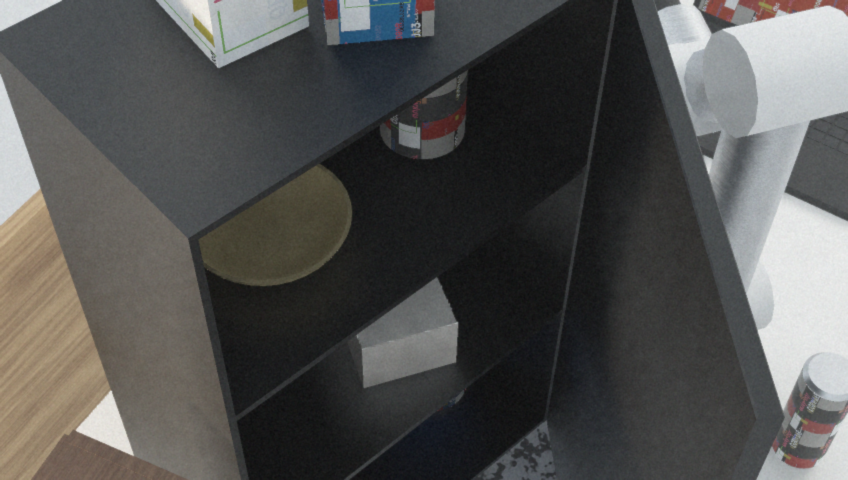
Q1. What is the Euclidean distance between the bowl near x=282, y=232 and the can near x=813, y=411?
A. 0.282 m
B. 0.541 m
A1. B

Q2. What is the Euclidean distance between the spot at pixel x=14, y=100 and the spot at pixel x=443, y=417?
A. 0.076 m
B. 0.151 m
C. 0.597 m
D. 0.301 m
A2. C

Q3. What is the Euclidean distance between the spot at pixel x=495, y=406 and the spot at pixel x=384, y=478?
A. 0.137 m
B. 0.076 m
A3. A

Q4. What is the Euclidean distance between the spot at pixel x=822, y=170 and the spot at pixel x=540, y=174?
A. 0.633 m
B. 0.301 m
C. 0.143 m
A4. A

